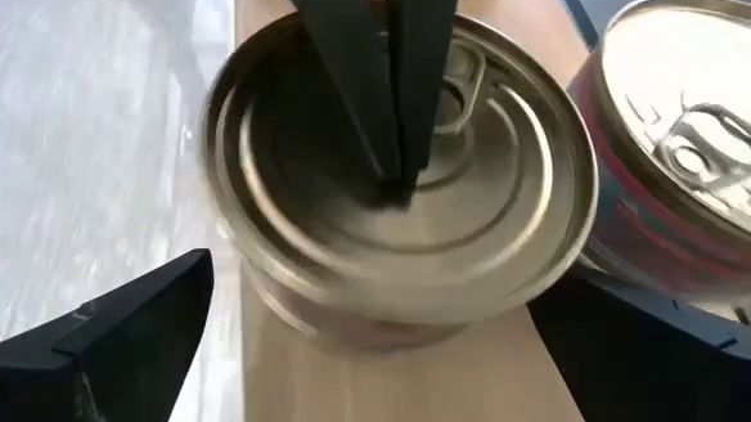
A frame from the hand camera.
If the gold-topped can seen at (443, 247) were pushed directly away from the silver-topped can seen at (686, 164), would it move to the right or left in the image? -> left
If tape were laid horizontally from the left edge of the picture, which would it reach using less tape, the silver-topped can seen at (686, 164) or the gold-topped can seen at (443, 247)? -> the gold-topped can
